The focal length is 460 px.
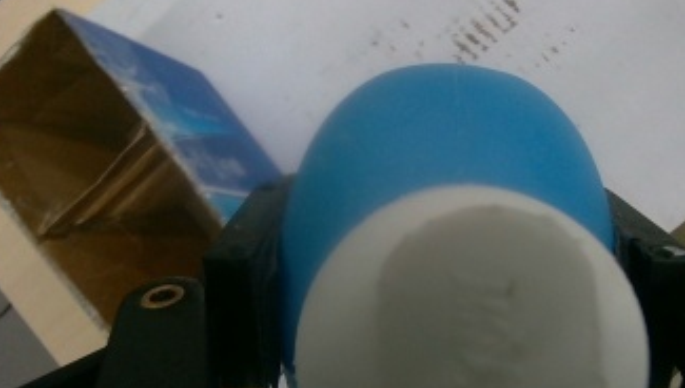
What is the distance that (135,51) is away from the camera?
1.074 ft

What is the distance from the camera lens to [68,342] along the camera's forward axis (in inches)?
19.83

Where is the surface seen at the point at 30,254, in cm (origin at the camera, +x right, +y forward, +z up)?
(-32.3, 50.6, -6.2)

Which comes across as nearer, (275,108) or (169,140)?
(169,140)

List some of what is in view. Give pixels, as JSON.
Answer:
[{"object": "box", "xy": [93, 186]}, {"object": "bottle", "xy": [452, 237]}]

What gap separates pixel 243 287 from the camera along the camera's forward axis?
7.5cm

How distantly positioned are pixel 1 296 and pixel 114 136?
1.15 m

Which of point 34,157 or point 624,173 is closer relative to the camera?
point 34,157

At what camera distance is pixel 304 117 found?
16.64 inches

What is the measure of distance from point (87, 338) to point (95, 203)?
0.841 ft

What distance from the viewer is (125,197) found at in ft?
1.09

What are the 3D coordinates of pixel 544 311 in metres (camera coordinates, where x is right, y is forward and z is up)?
(0.026, 0.057, -0.015)

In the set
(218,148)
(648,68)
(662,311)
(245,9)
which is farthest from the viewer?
(245,9)

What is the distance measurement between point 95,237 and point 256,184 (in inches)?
4.39

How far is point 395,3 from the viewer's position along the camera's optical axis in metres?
0.40

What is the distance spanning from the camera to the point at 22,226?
0.29 metres

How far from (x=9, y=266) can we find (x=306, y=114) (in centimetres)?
36.0

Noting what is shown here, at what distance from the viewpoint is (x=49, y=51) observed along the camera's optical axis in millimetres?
305
